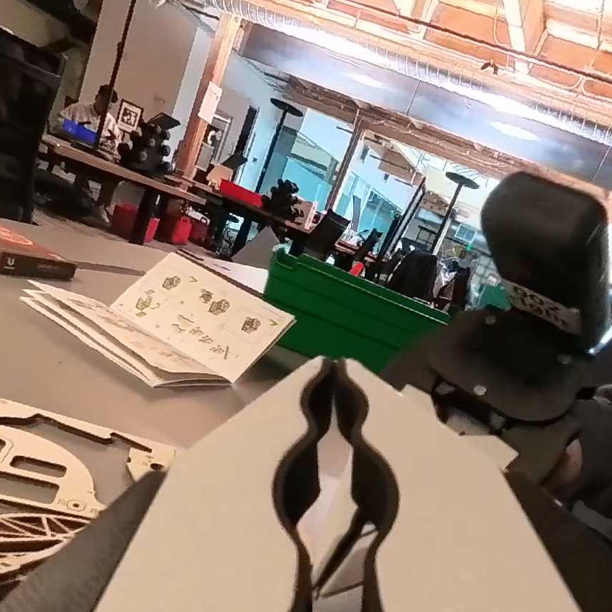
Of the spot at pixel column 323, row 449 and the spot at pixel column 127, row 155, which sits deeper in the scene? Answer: spot at pixel column 127, row 155
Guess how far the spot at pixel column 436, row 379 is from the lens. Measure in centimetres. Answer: 27.2
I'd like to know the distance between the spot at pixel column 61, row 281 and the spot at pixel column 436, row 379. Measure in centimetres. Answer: 45.9
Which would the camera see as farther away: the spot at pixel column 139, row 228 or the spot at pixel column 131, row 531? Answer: spot at pixel column 139, row 228
